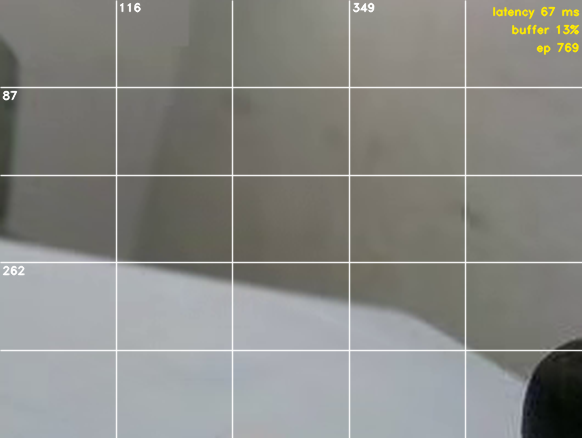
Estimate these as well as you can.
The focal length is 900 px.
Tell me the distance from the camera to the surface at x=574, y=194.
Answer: about 93.6 cm
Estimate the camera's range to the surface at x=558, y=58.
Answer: about 97.9 cm
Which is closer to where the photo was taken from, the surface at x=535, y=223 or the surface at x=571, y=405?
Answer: the surface at x=571, y=405
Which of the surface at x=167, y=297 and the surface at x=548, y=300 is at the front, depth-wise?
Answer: the surface at x=167, y=297
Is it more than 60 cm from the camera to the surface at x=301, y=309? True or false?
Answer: true
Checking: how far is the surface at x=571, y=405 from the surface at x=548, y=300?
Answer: about 87.1 cm
